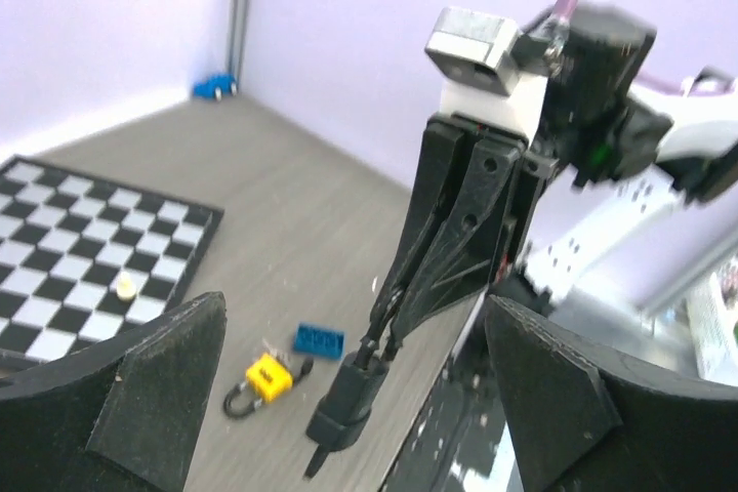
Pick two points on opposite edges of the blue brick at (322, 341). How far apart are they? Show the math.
True size ≈ 6.6 cm
Edges: (294, 336), (344, 346)
Apparent size = √((344 - 294)² + (346 - 336)²) = 51 px
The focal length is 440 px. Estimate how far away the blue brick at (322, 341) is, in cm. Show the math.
Depth = focal length · true size / apparent size = 440 · 6.6 / 51 = 56.9 cm
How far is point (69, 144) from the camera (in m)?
0.73
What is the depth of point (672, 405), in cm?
6.0
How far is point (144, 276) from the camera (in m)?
0.57
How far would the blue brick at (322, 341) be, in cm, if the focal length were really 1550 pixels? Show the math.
Depth = focal length · true size / apparent size = 1550 · 6.6 / 51 = 200.6 cm
